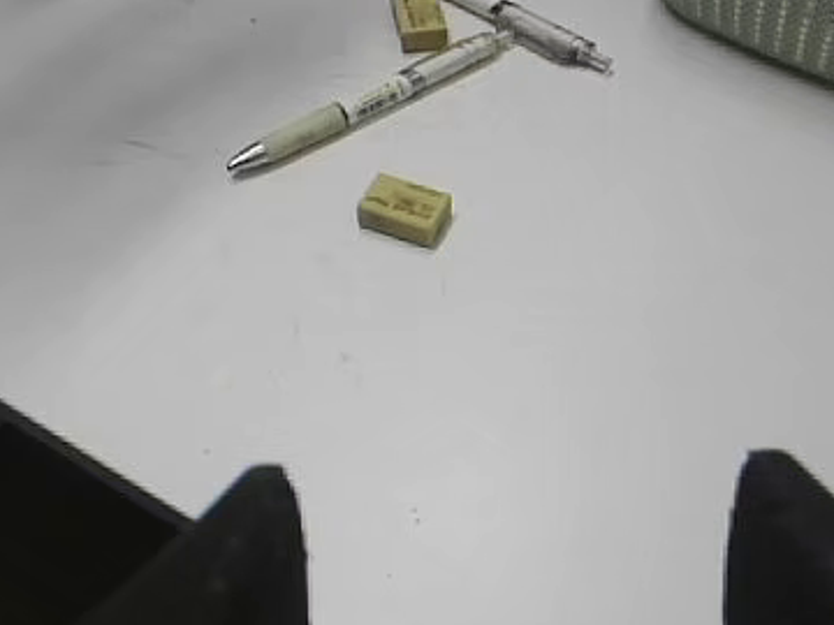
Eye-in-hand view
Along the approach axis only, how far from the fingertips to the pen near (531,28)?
42.3 cm ahead.

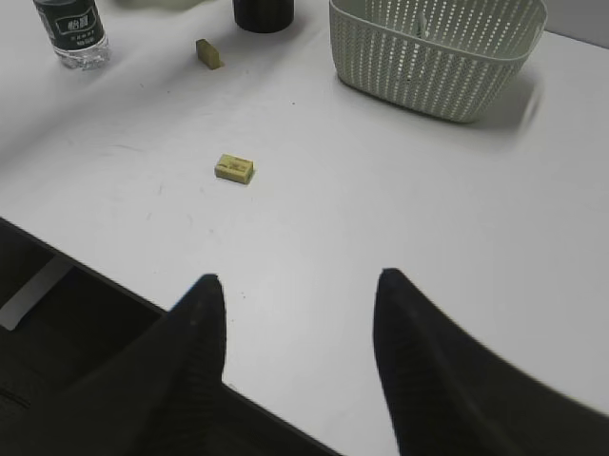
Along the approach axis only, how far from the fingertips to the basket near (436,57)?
35.6 cm ahead.

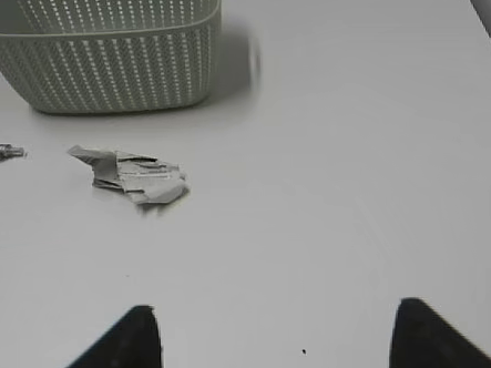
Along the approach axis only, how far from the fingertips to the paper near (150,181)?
31.7 cm ahead.

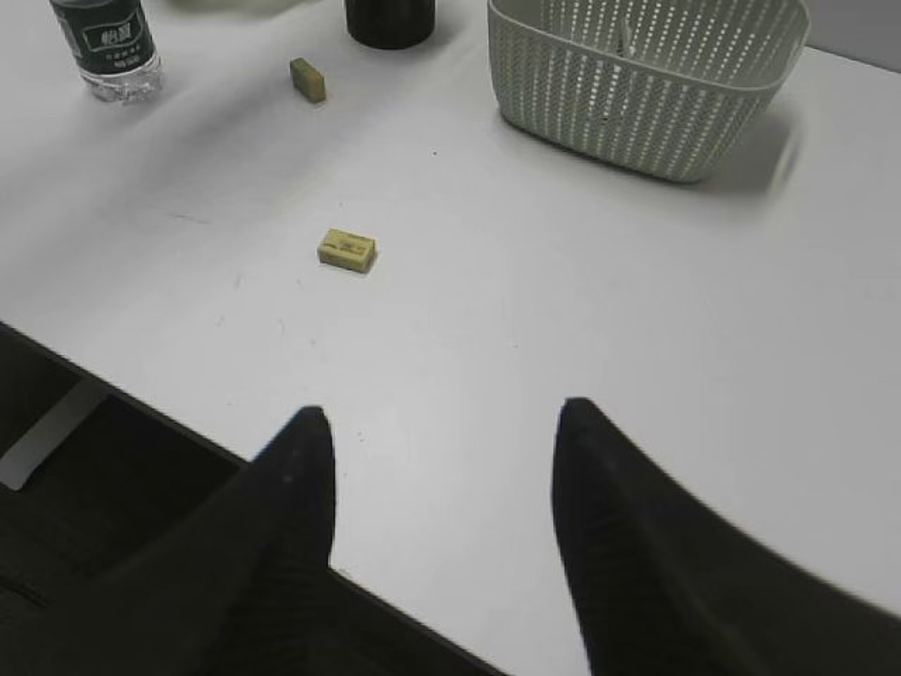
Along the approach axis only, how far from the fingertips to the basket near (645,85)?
35.7 cm ahead.

